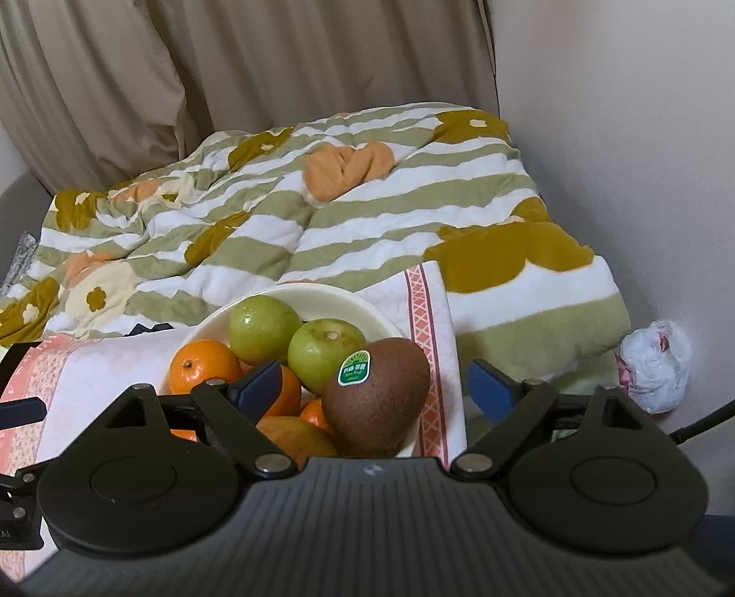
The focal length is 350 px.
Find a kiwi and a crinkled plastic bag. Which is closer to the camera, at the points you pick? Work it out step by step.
Kiwi: at (371, 411), depth ≈ 15.8 cm
Crinkled plastic bag: at (657, 353), depth ≈ 42.0 cm
Compare the depths: 15.8 < 42.0
Closer: kiwi
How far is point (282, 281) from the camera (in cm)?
59.7
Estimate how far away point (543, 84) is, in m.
0.69
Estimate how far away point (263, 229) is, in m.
0.65
